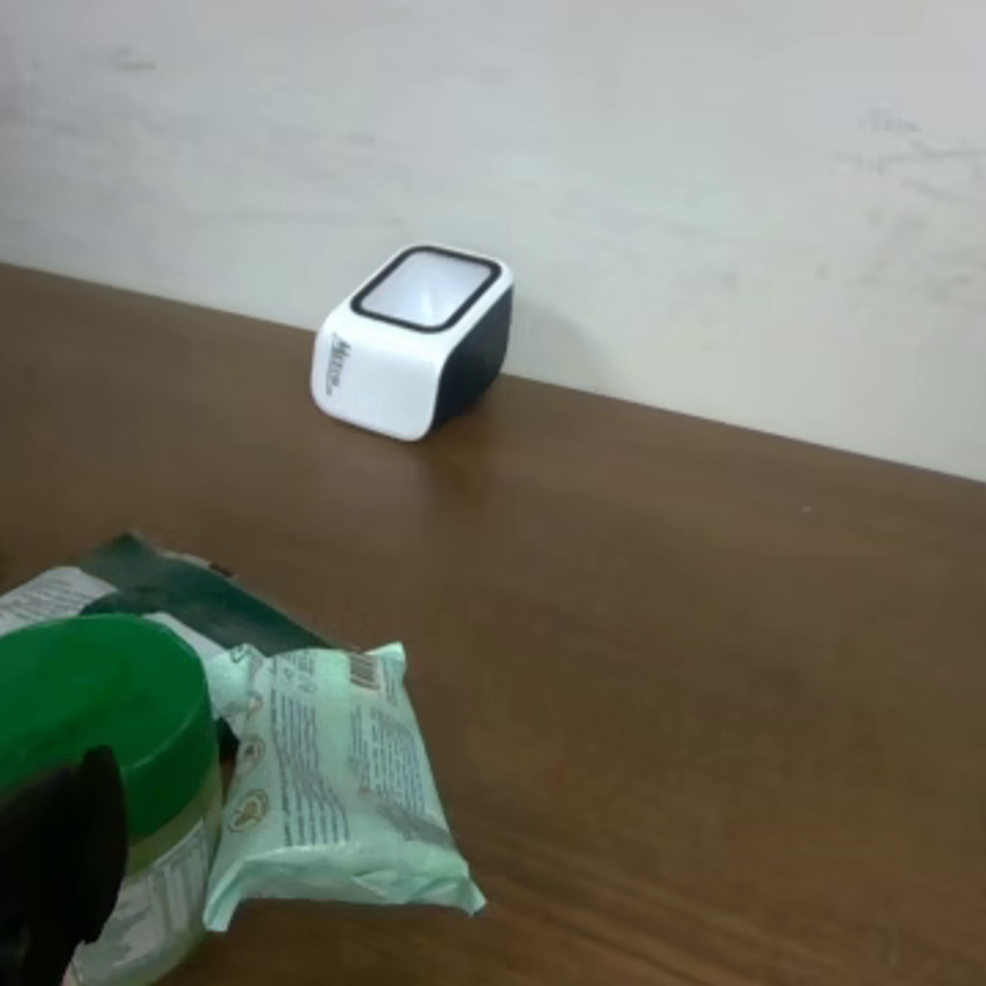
> Using only one horizontal arrow key, which one, right or left, walks a crosshair from the pale green wipes packet @ (335,820) onto the green lid @ (86,683)?
left
> Measuring each object's horizontal distance from the right edge of the image, which is closer, the green lid @ (86,683) or the pale green wipes packet @ (335,820)?
the pale green wipes packet
